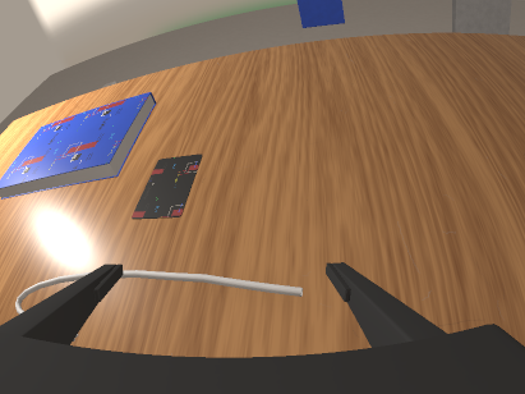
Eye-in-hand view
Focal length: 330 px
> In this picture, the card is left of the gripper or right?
left
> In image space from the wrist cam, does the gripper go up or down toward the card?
up
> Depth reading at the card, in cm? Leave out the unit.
31.4
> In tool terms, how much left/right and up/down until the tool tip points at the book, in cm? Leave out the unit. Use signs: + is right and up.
-20.1, +5.4
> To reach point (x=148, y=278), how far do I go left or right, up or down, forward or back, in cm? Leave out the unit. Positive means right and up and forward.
-6.1, -4.5, +9.2
